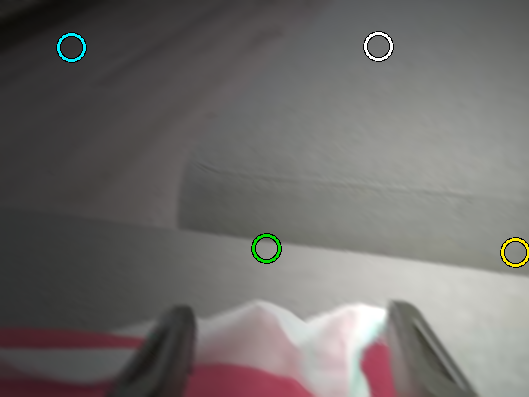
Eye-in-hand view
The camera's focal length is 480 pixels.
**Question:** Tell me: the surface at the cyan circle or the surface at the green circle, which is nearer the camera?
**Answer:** surface at the green circle

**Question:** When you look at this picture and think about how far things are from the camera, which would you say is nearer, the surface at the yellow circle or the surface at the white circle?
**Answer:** surface at the yellow circle

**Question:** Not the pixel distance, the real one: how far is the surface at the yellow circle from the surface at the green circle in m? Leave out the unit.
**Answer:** 0.199

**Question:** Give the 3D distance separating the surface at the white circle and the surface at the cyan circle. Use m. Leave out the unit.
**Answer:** 1.999

